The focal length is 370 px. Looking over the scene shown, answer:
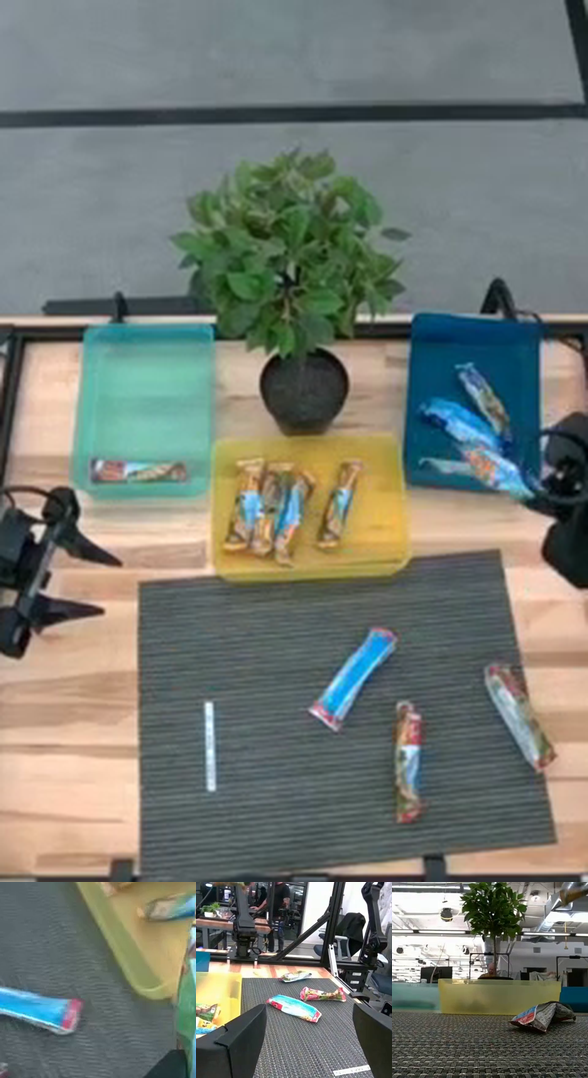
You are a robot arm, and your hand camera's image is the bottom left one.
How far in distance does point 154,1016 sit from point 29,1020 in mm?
132

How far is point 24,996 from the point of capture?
0.41 meters

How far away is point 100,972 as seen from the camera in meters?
0.43

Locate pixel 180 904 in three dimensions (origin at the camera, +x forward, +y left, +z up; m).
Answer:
(0.404, -0.092, 0.084)

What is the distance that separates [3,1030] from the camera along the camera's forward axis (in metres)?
0.43

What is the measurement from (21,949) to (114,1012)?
0.14 meters

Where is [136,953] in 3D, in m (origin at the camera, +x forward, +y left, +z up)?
(0.424, -0.045, 0.030)

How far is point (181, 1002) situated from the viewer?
0.338 feet

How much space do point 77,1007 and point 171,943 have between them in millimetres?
129

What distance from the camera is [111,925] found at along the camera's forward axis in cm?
44.0

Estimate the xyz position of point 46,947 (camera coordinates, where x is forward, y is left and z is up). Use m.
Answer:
(0.454, 0.058, 0.037)

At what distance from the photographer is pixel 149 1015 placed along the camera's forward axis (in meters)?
0.40

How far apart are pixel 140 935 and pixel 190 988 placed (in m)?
0.34

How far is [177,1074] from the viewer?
84 millimetres

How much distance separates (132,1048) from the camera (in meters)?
0.39

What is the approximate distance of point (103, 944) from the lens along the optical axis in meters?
0.44
